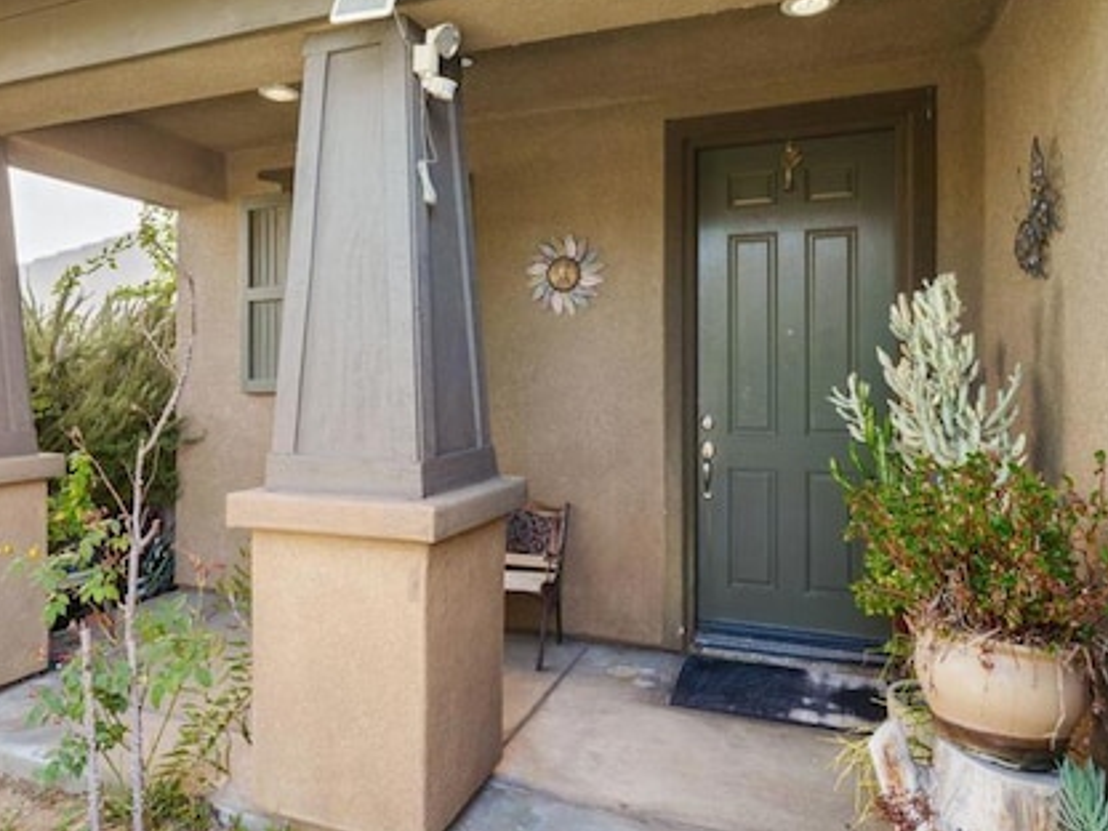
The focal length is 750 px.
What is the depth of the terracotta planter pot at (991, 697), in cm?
163.0
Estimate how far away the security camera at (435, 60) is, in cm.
219.2
